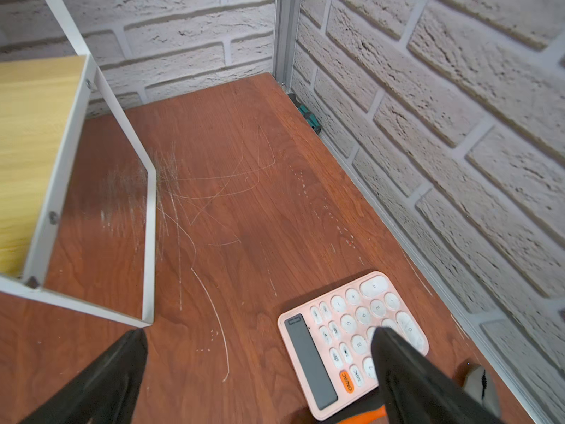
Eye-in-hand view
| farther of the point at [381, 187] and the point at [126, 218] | the point at [381, 187] |
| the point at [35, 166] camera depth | 13 cm |
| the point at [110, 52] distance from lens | 34 cm |
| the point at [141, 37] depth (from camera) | 35 cm |
